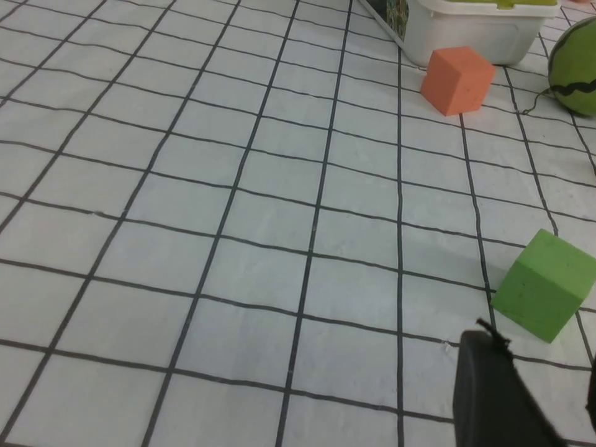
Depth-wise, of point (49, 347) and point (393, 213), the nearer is point (49, 347).
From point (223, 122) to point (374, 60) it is 160mm.
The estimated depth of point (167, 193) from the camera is 300mm.
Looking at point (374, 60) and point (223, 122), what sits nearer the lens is point (223, 122).
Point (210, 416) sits 212mm from the camera.
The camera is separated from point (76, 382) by 214mm.
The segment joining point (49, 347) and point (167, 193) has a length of 103mm.
